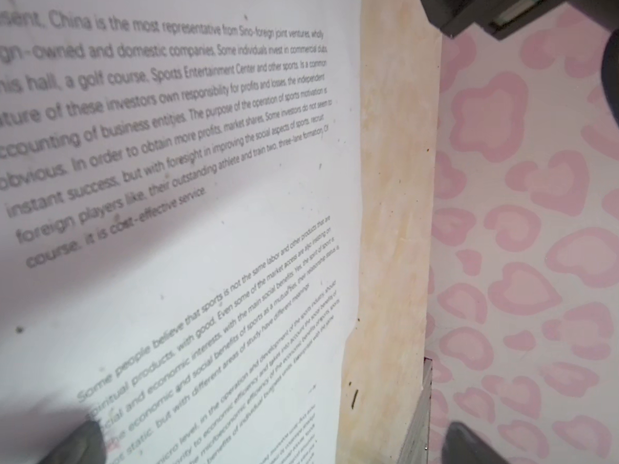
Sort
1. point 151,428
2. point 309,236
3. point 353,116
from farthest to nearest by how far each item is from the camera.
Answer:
point 353,116 → point 309,236 → point 151,428

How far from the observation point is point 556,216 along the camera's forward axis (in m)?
0.444

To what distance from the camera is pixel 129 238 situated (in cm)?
8.6

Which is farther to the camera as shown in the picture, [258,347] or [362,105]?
[362,105]

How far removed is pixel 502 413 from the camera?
0.576 meters

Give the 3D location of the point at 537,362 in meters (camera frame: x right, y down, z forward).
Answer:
(0.309, 0.169, 0.518)

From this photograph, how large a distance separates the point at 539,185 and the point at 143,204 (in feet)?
1.536

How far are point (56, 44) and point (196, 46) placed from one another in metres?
0.038

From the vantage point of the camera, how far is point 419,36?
10.57 inches

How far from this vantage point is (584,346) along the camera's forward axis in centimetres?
48.1

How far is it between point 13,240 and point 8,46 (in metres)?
0.034

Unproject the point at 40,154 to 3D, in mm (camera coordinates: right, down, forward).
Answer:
(-55, -15, 67)

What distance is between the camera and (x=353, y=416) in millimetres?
256

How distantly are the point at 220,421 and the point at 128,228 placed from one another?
0.080m

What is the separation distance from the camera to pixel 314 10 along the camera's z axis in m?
0.145

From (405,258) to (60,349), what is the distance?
284 mm

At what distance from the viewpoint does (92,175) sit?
0.077 meters

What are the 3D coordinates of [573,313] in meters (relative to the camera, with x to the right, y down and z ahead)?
(0.323, 0.095, 0.474)

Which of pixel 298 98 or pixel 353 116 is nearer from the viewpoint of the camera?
pixel 298 98

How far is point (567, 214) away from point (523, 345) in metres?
0.184

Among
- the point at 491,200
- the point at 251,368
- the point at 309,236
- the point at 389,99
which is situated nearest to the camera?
the point at 251,368

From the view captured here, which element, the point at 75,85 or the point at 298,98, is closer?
the point at 75,85

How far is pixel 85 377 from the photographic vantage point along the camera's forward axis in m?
0.080
